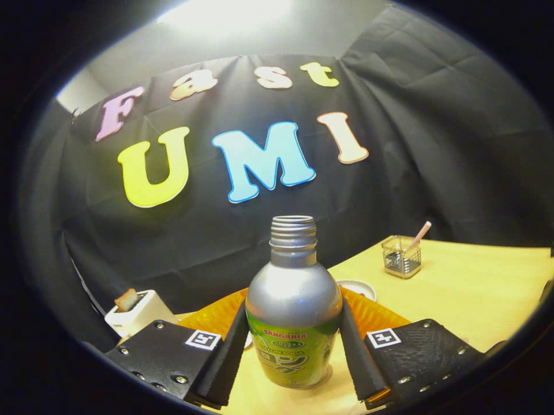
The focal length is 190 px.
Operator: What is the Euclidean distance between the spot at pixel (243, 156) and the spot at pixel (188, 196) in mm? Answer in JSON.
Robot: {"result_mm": 242}
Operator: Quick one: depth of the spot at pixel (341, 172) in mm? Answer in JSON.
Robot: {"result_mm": 710}
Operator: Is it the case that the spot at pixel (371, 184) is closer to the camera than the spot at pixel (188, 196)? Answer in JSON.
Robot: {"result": false}
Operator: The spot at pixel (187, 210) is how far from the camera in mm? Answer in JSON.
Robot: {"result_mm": 578}
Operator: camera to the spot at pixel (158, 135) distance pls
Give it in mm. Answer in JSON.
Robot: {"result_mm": 576}
